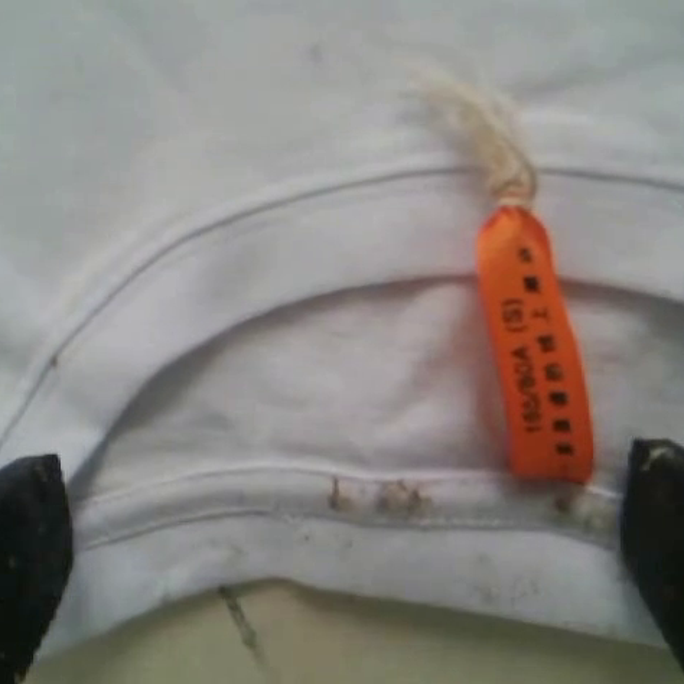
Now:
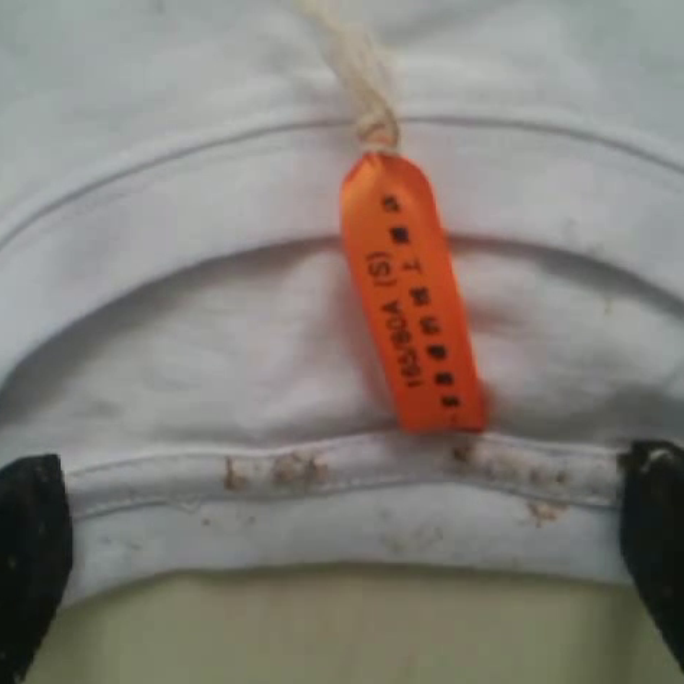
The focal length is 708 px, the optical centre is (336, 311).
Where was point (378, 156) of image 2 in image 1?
moved
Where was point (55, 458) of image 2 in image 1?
on the gripper
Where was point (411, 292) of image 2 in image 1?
moved
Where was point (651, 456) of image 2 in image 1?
on the gripper
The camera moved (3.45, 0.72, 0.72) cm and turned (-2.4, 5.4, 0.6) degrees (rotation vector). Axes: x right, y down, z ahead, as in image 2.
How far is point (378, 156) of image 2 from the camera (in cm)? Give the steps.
In image 1: it moved, so can't triangulate
Depth by eye: about 10.7 cm
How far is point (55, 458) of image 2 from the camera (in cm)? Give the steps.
In image 1: it moves with the camera, so can't triangulate
Depth by eye: about 11.6 cm
